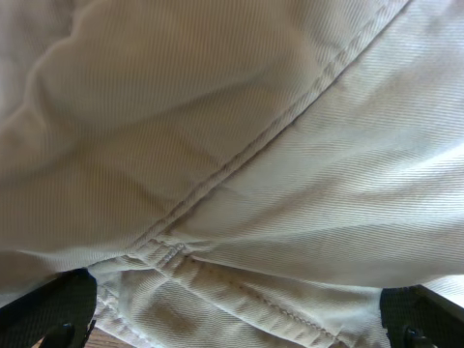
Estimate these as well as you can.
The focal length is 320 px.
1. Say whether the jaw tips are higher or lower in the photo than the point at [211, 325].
Higher
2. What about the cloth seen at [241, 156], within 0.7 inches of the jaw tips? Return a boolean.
False
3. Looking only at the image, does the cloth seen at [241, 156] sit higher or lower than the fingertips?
Higher
